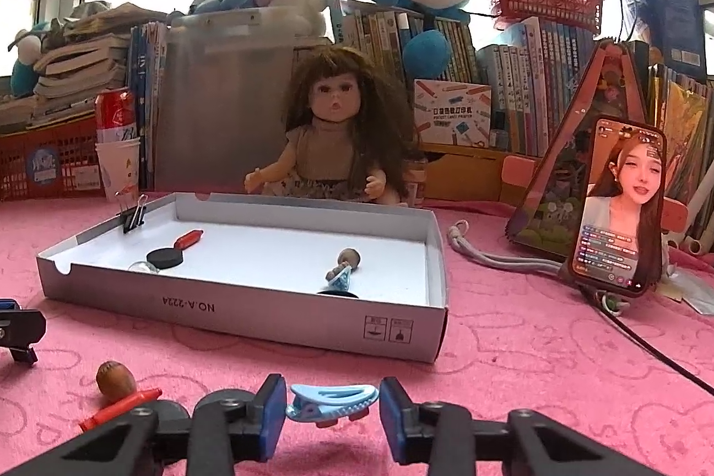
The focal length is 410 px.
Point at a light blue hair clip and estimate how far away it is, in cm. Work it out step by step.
Location: (331, 401)
Edges: (332, 386), (332, 424)
Size in the image = 424 - 386 = 38 px
Physical size ~ 1.3 cm
Distance from the camera = focal length * physical size / size in the image = 410 * 1.3 / 38 = 14.0 cm
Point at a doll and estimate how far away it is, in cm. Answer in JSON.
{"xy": [331, 139], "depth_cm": 51.9}
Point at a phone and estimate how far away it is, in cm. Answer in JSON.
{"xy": [618, 205], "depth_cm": 30.1}
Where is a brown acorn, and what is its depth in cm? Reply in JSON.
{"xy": [115, 376], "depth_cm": 18.2}
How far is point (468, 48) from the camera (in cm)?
56.3
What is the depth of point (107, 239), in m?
0.354
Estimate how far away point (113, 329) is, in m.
0.246
